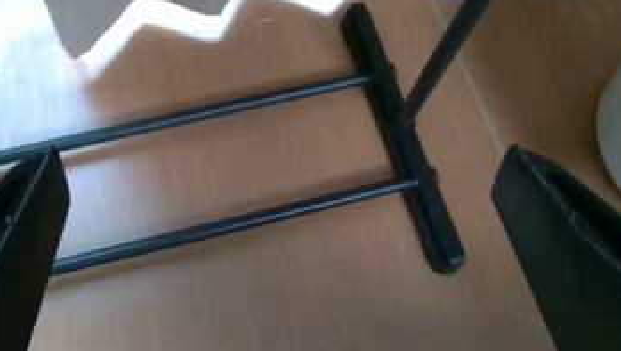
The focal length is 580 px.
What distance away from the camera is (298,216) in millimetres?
777

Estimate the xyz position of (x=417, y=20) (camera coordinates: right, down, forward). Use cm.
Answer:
(16.5, -24.2, 94.3)

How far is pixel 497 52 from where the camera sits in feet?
3.074

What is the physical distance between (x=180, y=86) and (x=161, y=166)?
0.427 ft

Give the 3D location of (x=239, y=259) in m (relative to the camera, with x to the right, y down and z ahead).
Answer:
(-0.093, 0.109, 0.755)

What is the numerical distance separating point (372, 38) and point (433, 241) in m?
0.313

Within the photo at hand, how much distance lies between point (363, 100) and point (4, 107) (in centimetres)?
51.7

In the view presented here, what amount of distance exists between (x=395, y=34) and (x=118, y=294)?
22.22 inches

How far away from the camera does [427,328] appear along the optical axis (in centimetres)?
75.1

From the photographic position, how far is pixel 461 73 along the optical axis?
0.911 metres

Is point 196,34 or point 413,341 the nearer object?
point 413,341

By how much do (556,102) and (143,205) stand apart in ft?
2.031

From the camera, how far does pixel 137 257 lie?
2.427 feet

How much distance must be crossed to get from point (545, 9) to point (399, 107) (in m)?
0.341

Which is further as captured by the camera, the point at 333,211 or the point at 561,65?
the point at 561,65

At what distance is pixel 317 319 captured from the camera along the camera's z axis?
0.738 metres

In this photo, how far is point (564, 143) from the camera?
883 mm

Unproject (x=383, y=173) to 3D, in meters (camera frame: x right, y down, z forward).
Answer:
(0.100, -0.002, 0.827)

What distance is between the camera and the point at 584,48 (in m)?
0.960

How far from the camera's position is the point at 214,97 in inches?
33.28
